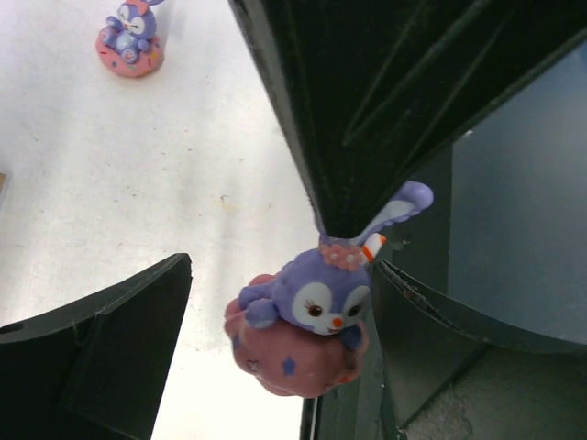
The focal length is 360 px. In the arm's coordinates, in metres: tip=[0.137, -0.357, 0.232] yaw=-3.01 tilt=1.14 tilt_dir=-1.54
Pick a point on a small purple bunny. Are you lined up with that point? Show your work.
Small purple bunny: at (129, 32)
Spot straight below the gripper: (279, 265)
Error right in the picture ≈ -0.124 m
Error up in the picture ≈ 0.243 m
Picture right, in the arm's axes = (cos(yaw), sin(yaw)) = (cos(-3.01), sin(-3.01)) = (-0.991, -0.131)
Picture up, in the arm's axes = (-sin(yaw), cos(yaw)) = (0.131, -0.991)
Move = error right × picture right + error up × picture up = -0.124 × (-0.991, -0.131) + 0.243 × (0.131, -0.991) = (0.155, -0.225) m
Goal = tip + move = (0.137, -0.357) + (0.155, -0.225) = (0.292, -0.582) m
Length of the move = √(0.155² + (-0.225)²) = 0.273 m
Lined up (within 0.02 m)? 0.273 ≥ 0.02, so no
